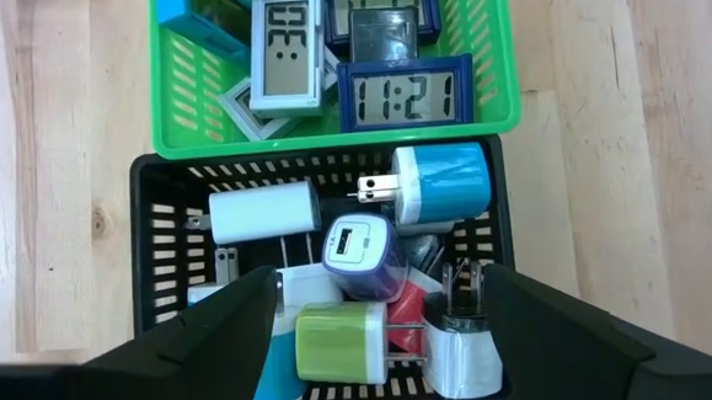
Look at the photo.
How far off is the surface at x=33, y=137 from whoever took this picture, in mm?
222 mm

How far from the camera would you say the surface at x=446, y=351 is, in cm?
14.9 cm

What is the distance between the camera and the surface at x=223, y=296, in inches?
3.3 in

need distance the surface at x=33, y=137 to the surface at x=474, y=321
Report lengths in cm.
25.4 cm

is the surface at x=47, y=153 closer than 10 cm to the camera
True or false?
false

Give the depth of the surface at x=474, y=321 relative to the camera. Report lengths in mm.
149 mm

